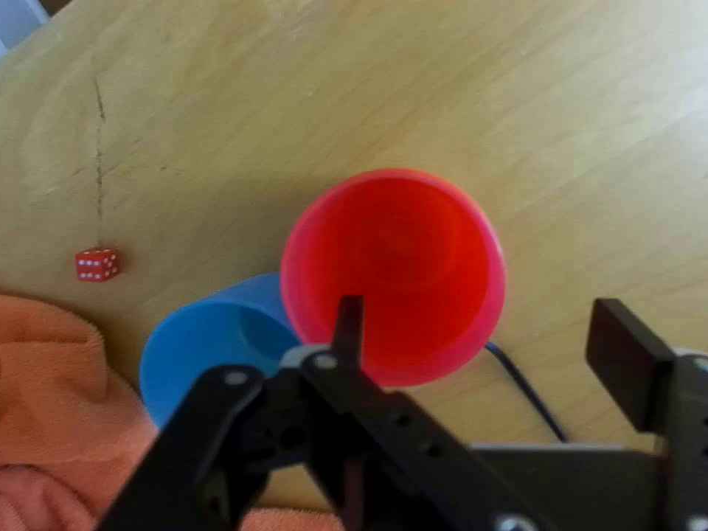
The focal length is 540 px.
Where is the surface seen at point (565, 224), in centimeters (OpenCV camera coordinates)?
(10.7, -2.1, 27.1)

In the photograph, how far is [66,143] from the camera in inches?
11.62

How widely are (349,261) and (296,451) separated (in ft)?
0.51

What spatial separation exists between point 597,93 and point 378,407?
0.22m

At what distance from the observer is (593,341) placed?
15.9cm

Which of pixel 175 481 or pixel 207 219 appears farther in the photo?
pixel 207 219

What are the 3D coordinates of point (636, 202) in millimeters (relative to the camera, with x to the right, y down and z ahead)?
(140, -31, 263)

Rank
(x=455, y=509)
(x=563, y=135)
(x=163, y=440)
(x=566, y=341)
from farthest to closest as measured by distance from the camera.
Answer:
1. (x=566, y=341)
2. (x=563, y=135)
3. (x=163, y=440)
4. (x=455, y=509)

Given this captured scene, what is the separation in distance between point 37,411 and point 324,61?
0.755 ft

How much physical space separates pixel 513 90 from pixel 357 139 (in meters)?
0.08

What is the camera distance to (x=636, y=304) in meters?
0.28

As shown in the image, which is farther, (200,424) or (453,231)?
(453,231)

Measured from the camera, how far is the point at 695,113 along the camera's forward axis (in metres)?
0.25

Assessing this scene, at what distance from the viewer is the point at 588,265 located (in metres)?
0.27

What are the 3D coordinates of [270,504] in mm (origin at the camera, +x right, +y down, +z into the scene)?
(-51, 147, 334)

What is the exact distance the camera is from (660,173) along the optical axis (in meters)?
0.26

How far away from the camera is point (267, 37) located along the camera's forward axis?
0.877ft

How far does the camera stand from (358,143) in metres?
0.27

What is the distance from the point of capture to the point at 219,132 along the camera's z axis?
0.928 ft

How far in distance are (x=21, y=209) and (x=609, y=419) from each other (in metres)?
0.35

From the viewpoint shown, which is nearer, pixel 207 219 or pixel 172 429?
pixel 172 429

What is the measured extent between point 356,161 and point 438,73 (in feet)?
0.19

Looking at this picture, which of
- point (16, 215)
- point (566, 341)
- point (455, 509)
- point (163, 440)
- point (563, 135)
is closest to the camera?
point (455, 509)
